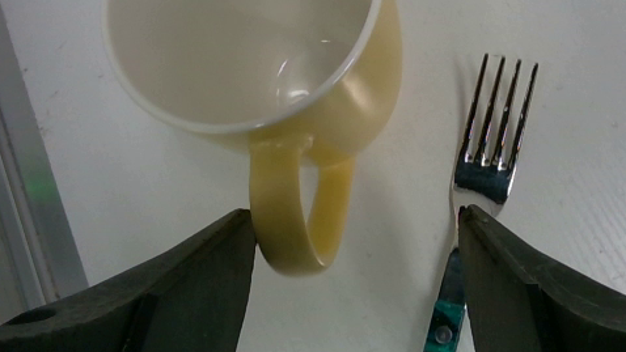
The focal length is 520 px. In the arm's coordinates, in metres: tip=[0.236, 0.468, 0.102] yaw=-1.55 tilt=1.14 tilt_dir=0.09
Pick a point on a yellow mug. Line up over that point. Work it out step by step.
Yellow mug: at (253, 24)
Going straight down, the gripper lands at: (388, 242)
Gap right in the image ≈ -0.046 m
Gap up in the image ≈ 0.082 m
Image right, in the arm's axes = (cos(yaw), sin(yaw)) = (cos(-1.55), sin(-1.55)) = (0.021, -1.000)
Image up, in the arm's axes = (-sin(yaw), cos(yaw)) = (1.000, 0.021)
Move = gap right × image right + gap up × image up = -0.046 × (0.021, -1.000) + 0.082 × (1.000, 0.021) = (0.081, 0.048) m
New position = tip + move = (0.236, 0.468) + (0.081, 0.048) = (0.317, 0.516) m
Length of the move = √(0.081² + 0.048²) = 0.094 m
Already lined up (within 0.02 m)? 0.094 ≥ 0.02, so no
